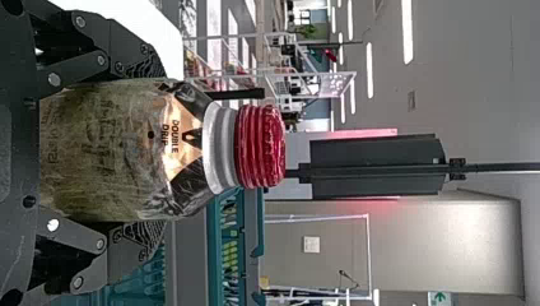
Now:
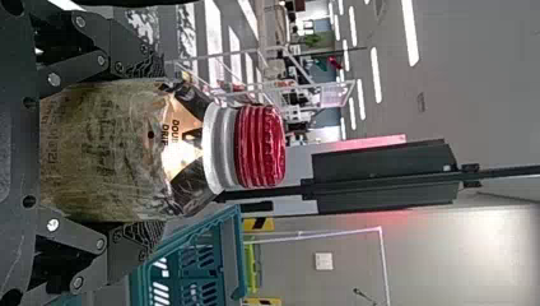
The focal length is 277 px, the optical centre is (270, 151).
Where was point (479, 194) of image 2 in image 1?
[458, 189]
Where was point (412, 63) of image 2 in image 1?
[406, 61]
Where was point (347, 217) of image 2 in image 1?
[336, 204]
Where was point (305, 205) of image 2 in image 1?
[300, 190]
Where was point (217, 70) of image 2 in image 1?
[215, 52]
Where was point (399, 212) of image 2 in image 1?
[386, 201]
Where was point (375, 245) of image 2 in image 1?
[360, 231]
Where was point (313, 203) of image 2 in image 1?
[309, 188]
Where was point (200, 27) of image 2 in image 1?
[201, 8]
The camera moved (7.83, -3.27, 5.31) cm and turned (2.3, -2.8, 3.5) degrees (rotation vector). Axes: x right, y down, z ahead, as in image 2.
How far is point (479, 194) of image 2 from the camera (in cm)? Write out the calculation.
Match in image 1: (458, 189)
Lens distortion: small
Corrected for the turn = (458, 189) rotated by (-2.3, 2.8, -3.5) degrees = (482, 189)
Disparity in y = 189 - 194 = -5 px, too small to triangulate
Depth by eye: about 245.9 cm
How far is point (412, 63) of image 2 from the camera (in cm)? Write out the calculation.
Match in image 1: (406, 61)
Lens distortion: small
Corrected for the turn = (406, 61) rotated by (-2.3, 2.8, -3.5) degrees = (416, 62)
Disparity in x = 416 - 412 = 4 px, too small to triangulate
Depth by eye: about 413.1 cm
